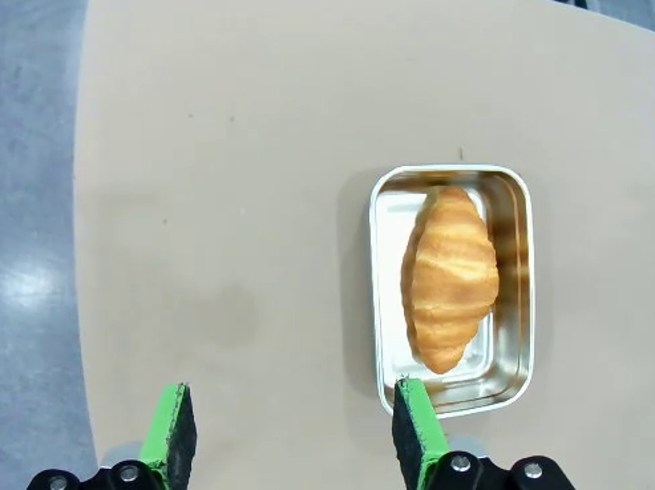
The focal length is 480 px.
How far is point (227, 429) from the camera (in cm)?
37.8
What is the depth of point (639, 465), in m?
0.45
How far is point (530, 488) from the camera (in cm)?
9.2
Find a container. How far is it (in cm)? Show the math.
Position in the image: (490, 376)
Edge pixels: (448, 164), (457, 414)
Size in pixels = sqrt((457 - 448)^2 + (414 - 164)^2) = 250 px
True size ≈ 19.7 cm
Depth = focal length * true size / size in pixels = 480 * 19.7 / 250 = 37.8 cm
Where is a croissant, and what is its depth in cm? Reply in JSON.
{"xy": [449, 274], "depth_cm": 34.6}
